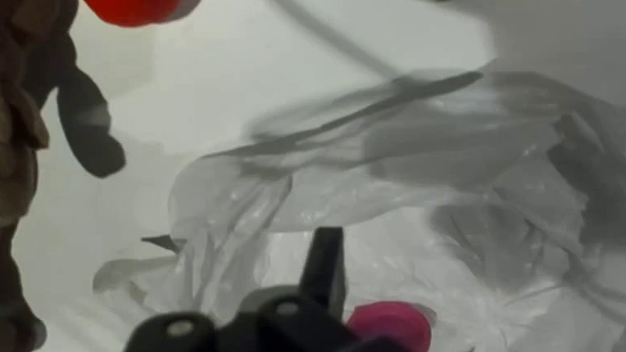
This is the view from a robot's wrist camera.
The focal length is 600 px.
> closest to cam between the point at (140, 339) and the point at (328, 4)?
The point at (140, 339)
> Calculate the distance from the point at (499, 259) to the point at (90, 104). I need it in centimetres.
24.7 centimeters
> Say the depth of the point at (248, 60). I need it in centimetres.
32.0 centimeters
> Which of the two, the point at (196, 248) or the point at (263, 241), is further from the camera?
The point at (263, 241)
